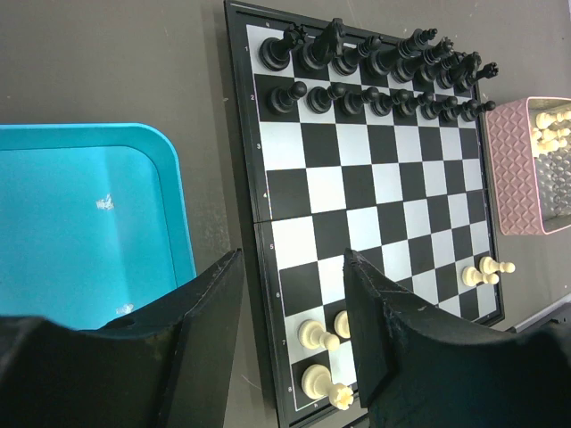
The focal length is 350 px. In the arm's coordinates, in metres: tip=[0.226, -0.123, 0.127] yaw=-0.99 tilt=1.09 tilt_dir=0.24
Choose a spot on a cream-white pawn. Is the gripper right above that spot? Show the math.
Cream-white pawn: at (318, 385)
Where the gripper would land: (206, 257)
Error right in the image ≈ 0.076 m
Error up in the image ≈ -0.093 m
Image right, in the arm's axes = (cos(yaw), sin(yaw)) = (cos(-0.99), sin(-0.99)) = (0.549, -0.836)
Image up, in the arm's axes = (-sin(yaw), cos(yaw)) = (0.836, 0.549)
Move = error right × image right + error up × image up = 0.076 × (0.549, -0.836) + (-0.093) × (0.836, 0.549) = (-0.036, -0.115) m
Goal = tip + move = (0.226, -0.123) + (-0.036, -0.115) = (0.190, -0.238) m
Length of the move = √((-0.036)² + (-0.115)²) = 0.121 m
Lined up (within 0.02 m)? 0.121 ≥ 0.02, so no
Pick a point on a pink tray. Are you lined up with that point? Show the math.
Pink tray: at (508, 127)
Where the gripper would land: (206, 257)
Error right in the image ≈ 0.372 m
Error up in the image ≈ 0.160 m
Image right, in the arm's axes = (cos(yaw), sin(yaw)) = (cos(-0.99), sin(-0.99)) = (0.549, -0.836)
Image up, in the arm's axes = (-sin(yaw), cos(yaw)) = (0.836, 0.549)
Move = error right × image right + error up × image up = 0.372 × (0.549, -0.836) + 0.160 × (0.836, 0.549) = (0.338, -0.223) m
Goal = tip + move = (0.226, -0.123) + (0.338, -0.223) = (0.564, -0.346) m
Length of the move = √(0.338² + (-0.223)²) = 0.405 m
Lined up (within 0.02 m)? 0.405 ≥ 0.02, so no
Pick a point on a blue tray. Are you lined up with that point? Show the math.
Blue tray: at (95, 240)
Where the gripper would land: (206, 257)
Error right in the image ≈ -0.069 m
Error up in the image ≈ 0.009 m
Image right, in the arm's axes = (cos(yaw), sin(yaw)) = (cos(-0.99), sin(-0.99)) = (0.549, -0.836)
Image up, in the arm's axes = (-sin(yaw), cos(yaw)) = (0.836, 0.549)
Move = error right × image right + error up × image up = -0.069 × (0.549, -0.836) + 0.009 × (0.836, 0.549) = (-0.030, 0.063) m
Goal = tip + move = (0.226, -0.123) + (-0.030, 0.063) = (0.196, -0.060) m
Length of the move = √((-0.030)² + 0.063²) = 0.070 m
Lined up (within 0.02 m)? 0.070 ≥ 0.02, so no
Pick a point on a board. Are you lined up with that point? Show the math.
Board: at (389, 187)
Where the gripper would land: (206, 257)
Error right in the image ≈ 0.162 m
Error up in the image ≈ 0.062 m
Image right, in the arm's axes = (cos(yaw), sin(yaw)) = (cos(-0.99), sin(-0.99)) = (0.549, -0.836)
Image up, in the arm's axes = (-sin(yaw), cos(yaw)) = (0.836, 0.549)
Move = error right × image right + error up × image up = 0.162 × (0.549, -0.836) + 0.062 × (0.836, 0.549) = (0.141, -0.101) m
Goal = tip + move = (0.226, -0.123) + (0.141, -0.101) = (0.367, -0.224) m
Length of the move = √(0.141² + (-0.101)²) = 0.173 m
Lined up (within 0.02 m)? 0.173 ≥ 0.02, so no
